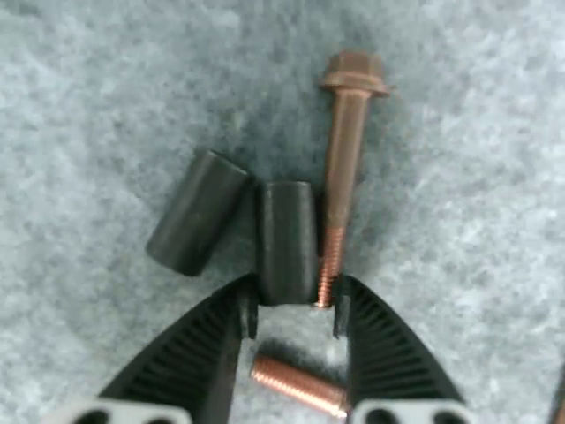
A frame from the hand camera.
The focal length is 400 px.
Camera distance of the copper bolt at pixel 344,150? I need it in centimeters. around 11.5 cm
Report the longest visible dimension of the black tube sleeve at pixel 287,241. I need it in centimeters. around 3.3 cm
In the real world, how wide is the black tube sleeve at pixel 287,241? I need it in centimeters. around 1.5 cm
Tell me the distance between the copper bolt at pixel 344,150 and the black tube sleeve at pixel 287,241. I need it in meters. around 0.031 m
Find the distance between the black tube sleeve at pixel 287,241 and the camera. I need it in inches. around 4.2 in
